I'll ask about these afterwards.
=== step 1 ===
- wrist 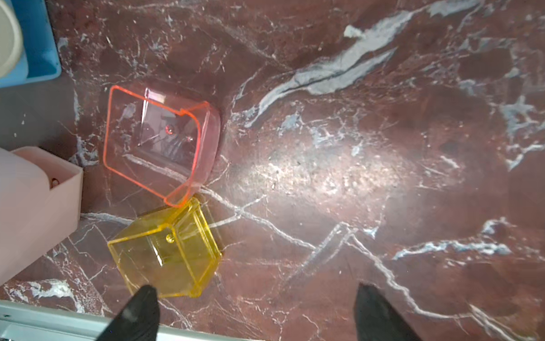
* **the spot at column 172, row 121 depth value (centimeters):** 19.3
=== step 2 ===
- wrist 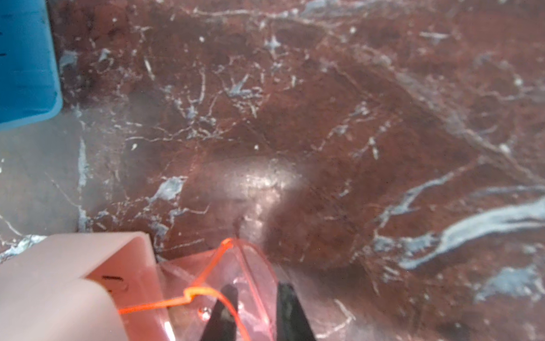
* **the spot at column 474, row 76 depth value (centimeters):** 7.9
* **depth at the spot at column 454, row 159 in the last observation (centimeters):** 8.8
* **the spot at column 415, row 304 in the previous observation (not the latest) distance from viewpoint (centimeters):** 20.1
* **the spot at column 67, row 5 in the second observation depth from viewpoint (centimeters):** 10.6
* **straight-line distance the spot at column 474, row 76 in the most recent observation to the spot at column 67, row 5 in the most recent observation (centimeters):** 13.8
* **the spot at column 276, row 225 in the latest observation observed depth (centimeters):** 11.1
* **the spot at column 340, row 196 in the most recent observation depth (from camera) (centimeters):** 10.0
